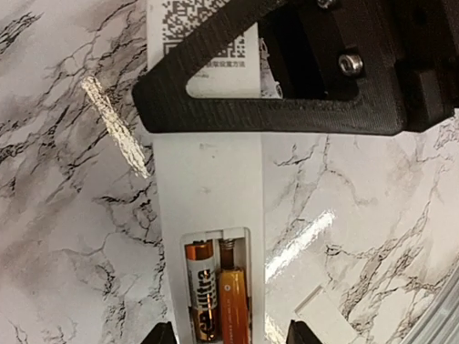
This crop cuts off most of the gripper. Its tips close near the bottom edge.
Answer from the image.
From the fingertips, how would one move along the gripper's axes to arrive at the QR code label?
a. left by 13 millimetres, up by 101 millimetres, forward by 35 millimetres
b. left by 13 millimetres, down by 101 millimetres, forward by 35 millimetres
a. left by 13 millimetres, up by 101 millimetres, forward by 35 millimetres
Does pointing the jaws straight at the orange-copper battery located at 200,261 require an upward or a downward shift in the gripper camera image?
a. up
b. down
a. up
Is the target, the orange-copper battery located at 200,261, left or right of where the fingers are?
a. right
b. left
b. left
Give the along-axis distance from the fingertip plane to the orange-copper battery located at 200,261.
19 millimetres
